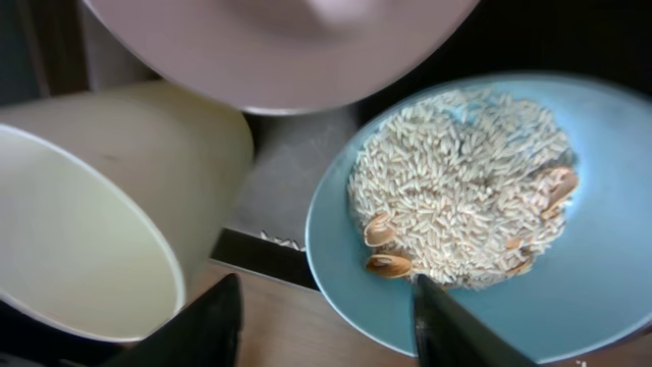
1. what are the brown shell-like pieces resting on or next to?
They're in the blue bowl, on and around the edge of the pile of white rice-like grains.
2. Give me the depth of the rice-like scraps near column 459, row 184. Roughly is fine.
15 cm
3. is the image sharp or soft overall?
It's fairly soft and low-res, with the gripper fingertips at the bottom noticeably blurred.
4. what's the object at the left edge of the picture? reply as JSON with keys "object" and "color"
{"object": "cup-like container", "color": "cream"}
